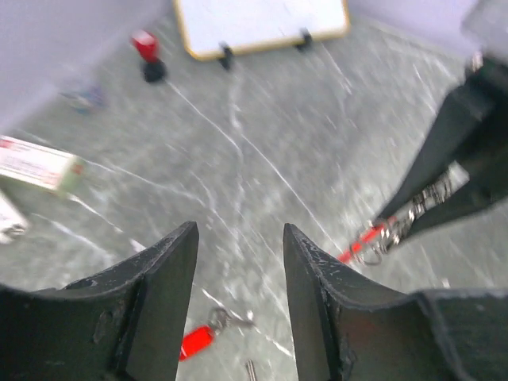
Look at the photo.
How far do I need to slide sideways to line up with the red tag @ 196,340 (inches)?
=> My estimate is 2.5 in to the left.
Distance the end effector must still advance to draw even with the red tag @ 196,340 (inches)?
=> 0.5 in forward.
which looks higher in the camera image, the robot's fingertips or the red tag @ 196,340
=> The robot's fingertips are higher in the camera image.
